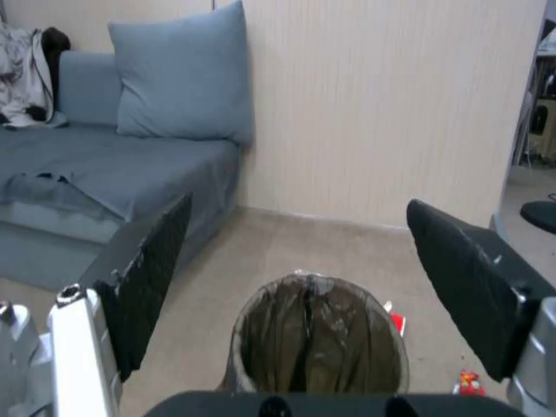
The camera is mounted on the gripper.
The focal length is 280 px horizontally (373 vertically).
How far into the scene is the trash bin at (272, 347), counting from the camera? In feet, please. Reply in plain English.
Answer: 1.7 feet or so.
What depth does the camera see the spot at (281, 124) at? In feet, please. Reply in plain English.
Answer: Approximately 4.5 feet.
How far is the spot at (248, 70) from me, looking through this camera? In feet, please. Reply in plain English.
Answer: Looks like 4.4 feet.
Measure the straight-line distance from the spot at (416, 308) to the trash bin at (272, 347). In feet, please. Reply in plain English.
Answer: Around 2.0 feet, point to point.
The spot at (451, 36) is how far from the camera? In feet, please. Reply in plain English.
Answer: Somewhere near 3.7 feet.
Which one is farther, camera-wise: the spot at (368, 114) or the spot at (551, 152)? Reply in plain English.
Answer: It's the spot at (551, 152).
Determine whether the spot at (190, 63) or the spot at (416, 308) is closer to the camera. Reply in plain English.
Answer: The spot at (416, 308) is the nearer one.
